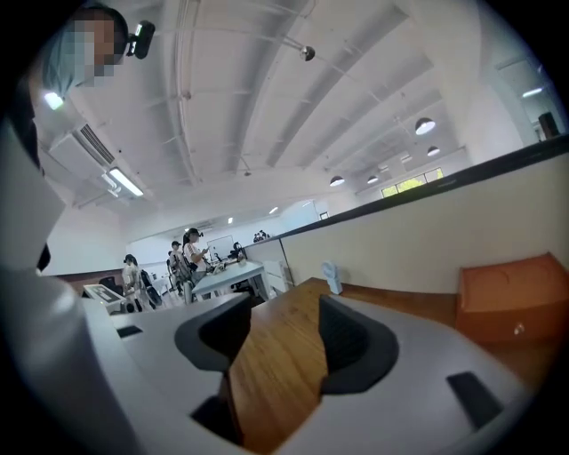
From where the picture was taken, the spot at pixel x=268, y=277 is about 1.11 m away.
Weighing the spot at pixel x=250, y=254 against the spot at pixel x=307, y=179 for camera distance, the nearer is the spot at pixel x=250, y=254.
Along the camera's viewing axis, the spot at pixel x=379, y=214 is 0.34 m out.
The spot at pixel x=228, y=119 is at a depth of 2.24 m.
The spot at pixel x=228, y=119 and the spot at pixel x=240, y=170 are 1.55 m apart.
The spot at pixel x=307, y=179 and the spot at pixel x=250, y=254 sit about 4.19 m from each other.
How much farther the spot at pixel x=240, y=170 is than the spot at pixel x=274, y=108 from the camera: 1.26 m.
